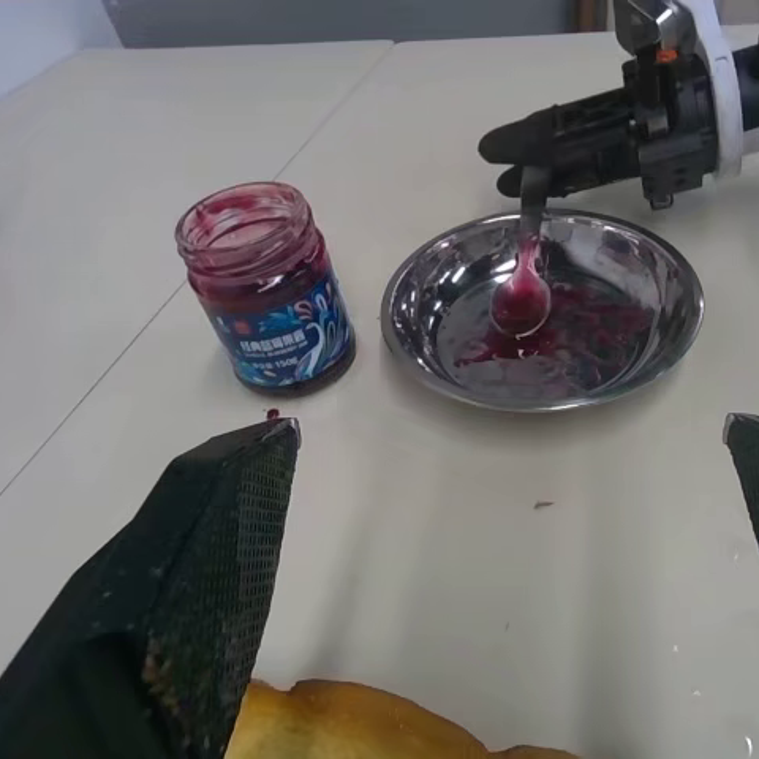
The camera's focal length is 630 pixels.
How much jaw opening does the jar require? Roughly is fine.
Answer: 5 cm
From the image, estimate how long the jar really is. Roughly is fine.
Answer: 9 cm
